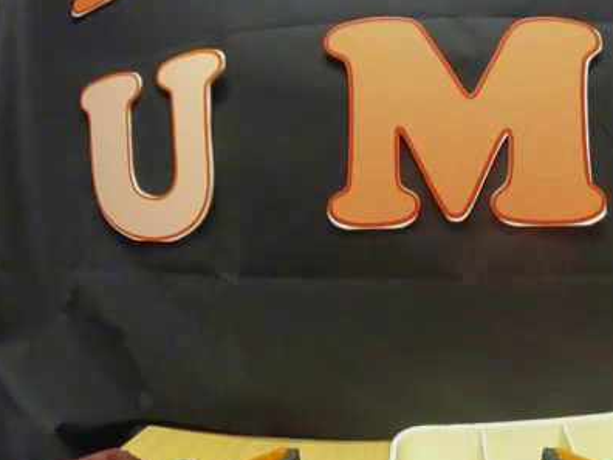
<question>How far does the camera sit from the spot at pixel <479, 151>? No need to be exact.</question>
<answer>roughly 26 cm</answer>
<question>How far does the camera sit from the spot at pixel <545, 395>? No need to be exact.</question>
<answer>roughly 27 cm</answer>
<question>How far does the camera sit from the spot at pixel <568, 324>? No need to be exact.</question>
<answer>roughly 26 cm</answer>
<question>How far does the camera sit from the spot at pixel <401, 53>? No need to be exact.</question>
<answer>roughly 27 cm</answer>
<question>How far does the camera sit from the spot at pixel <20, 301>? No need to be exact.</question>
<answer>roughly 49 cm</answer>
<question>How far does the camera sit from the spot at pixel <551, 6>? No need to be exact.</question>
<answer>roughly 24 cm</answer>
